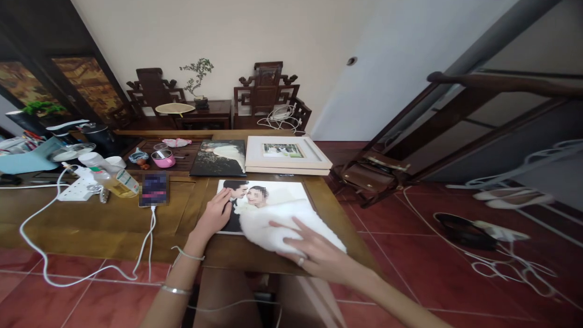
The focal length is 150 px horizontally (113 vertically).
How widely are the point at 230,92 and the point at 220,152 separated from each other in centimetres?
116.1

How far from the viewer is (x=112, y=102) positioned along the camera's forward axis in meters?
0.851

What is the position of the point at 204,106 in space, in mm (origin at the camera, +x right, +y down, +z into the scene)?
(-664, -633, 1075)

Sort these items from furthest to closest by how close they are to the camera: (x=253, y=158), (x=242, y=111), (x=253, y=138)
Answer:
(x=242, y=111) → (x=253, y=138) → (x=253, y=158)

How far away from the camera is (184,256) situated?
0.750ft

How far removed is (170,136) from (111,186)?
513 mm

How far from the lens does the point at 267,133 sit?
81.0 cm

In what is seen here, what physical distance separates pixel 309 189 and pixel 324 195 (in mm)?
42

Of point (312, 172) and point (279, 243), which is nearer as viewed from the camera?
point (279, 243)

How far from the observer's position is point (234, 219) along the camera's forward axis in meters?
0.349

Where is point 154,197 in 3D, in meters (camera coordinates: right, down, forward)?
(-0.348, 0.123, 0.300)

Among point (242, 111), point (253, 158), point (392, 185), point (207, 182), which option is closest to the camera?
point (207, 182)

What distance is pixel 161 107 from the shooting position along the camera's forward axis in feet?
2.920

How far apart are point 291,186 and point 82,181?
2.295ft

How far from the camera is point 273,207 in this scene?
367mm

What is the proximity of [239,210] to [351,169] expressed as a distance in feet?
3.057

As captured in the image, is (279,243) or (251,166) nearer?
(279,243)

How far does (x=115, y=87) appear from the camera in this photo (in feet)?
2.838

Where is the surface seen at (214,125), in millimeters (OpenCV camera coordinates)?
(-650, -478, 1230)

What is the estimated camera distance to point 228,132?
761mm

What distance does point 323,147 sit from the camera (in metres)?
2.712

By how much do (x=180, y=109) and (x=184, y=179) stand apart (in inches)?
36.83

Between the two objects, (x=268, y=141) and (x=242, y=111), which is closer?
(x=268, y=141)
